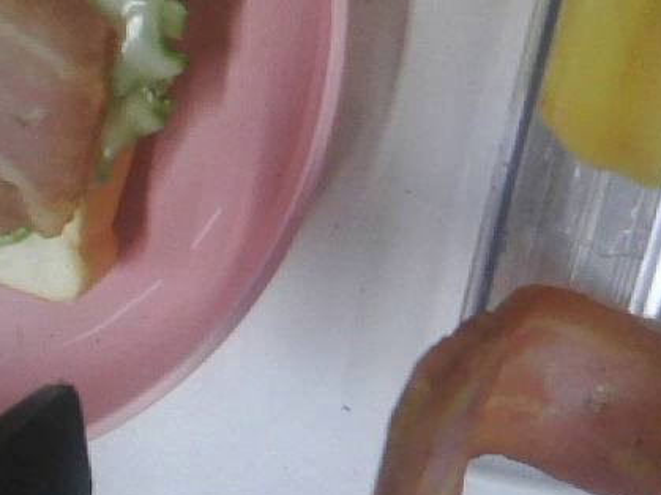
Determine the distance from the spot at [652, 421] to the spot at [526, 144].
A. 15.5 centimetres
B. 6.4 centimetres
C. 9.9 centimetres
B
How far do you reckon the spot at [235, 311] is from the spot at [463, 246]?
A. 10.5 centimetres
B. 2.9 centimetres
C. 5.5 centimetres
C
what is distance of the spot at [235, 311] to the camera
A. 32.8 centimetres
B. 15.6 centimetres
B
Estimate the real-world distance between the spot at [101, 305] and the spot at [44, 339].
1.6 centimetres
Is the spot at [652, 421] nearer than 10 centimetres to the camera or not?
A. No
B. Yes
A
